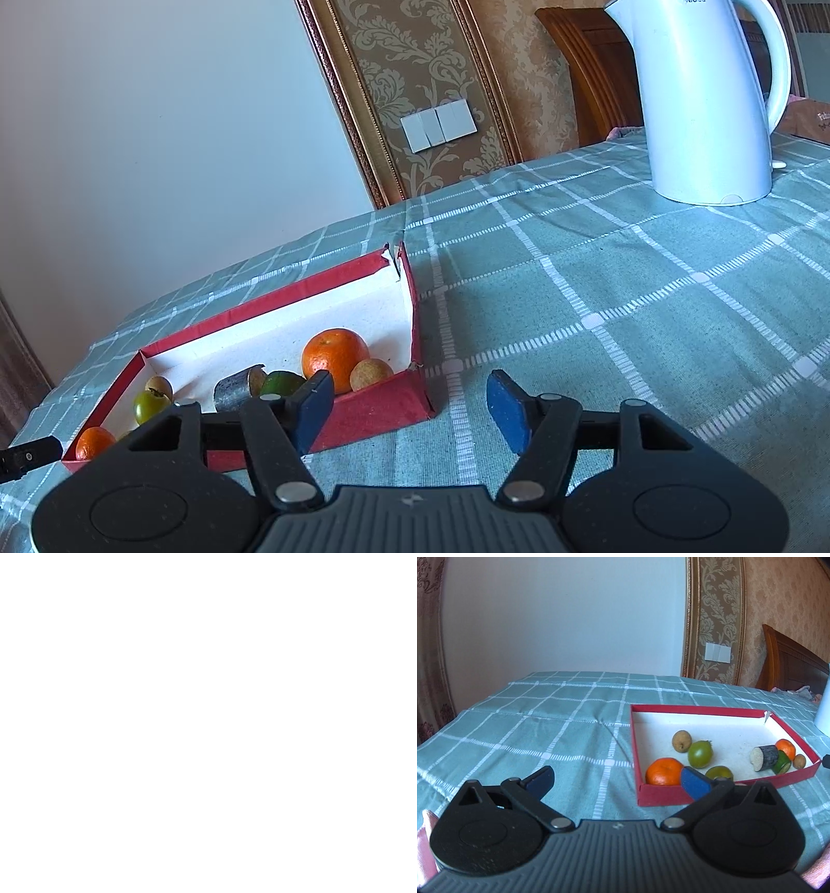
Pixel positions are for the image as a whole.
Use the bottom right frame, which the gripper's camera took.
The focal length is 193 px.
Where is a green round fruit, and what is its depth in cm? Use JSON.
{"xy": [699, 755], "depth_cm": 22.5}
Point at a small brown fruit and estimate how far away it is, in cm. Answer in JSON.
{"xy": [681, 741], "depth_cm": 26.2}
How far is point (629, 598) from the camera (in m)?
0.74
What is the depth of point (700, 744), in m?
0.23
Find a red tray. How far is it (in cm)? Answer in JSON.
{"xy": [700, 709], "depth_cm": 33.8}
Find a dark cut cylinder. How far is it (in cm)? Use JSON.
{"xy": [764, 757], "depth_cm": 20.3}
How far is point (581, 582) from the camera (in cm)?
68.6
